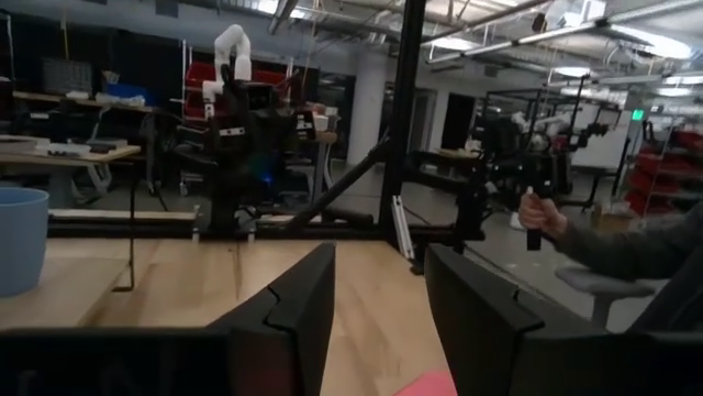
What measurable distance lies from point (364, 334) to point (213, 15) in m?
5.22

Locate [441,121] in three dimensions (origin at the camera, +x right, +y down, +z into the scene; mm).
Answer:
(1242, -1136, 5064)

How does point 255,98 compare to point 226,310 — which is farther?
point 255,98

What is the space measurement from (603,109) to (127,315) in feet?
17.35

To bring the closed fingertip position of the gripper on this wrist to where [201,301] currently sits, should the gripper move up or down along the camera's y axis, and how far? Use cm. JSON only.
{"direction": "down", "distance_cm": 11.3}

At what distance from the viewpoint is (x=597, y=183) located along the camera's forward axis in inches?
177.09

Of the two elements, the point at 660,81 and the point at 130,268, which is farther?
the point at 660,81

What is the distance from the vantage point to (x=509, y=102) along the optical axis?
4.73m

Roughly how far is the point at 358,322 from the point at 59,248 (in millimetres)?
549

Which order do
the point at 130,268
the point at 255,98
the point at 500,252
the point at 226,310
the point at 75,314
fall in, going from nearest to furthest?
the point at 75,314 < the point at 226,310 < the point at 130,268 < the point at 255,98 < the point at 500,252

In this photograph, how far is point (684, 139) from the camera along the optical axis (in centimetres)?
414.5

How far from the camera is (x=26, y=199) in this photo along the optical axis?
39.7 centimetres

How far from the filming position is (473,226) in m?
0.94

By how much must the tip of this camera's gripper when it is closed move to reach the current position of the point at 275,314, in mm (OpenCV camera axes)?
(-24, 1, -46)

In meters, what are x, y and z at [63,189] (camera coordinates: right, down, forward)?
(-2.100, -0.084, 2.538)

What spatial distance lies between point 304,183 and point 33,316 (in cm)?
282.6

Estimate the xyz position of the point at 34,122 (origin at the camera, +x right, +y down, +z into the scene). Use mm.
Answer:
(-2021, -498, 2226)

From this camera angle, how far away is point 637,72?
4.59 meters

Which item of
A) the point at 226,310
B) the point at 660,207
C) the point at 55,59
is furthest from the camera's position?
the point at 660,207

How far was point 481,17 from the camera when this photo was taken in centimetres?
458.2

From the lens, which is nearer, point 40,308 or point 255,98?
point 40,308

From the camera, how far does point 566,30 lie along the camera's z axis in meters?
4.18

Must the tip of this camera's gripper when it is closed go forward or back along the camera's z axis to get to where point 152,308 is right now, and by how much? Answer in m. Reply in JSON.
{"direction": "forward", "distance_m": 0.327}

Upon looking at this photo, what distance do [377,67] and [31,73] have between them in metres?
4.04

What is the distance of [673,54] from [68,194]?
642.6 centimetres

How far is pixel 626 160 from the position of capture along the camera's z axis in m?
4.56

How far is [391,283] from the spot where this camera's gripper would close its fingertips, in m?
0.51
